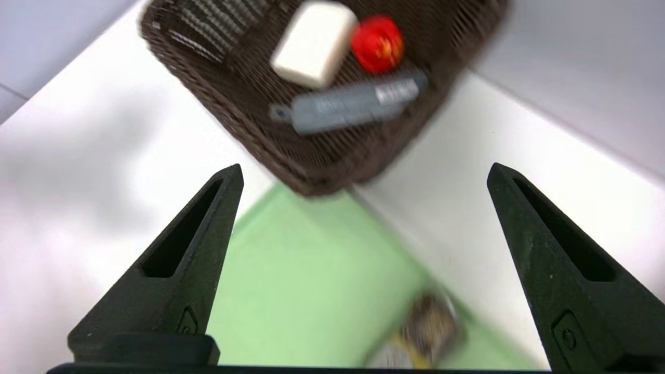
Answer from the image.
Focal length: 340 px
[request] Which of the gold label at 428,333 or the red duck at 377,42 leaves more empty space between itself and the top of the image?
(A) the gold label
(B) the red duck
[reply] (A)
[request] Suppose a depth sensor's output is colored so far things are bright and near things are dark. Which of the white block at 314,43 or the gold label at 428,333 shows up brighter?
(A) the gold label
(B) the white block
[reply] (B)
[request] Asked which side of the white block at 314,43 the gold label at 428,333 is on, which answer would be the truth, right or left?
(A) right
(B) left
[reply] (A)
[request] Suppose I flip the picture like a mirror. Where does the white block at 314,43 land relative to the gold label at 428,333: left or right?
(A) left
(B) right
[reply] (B)
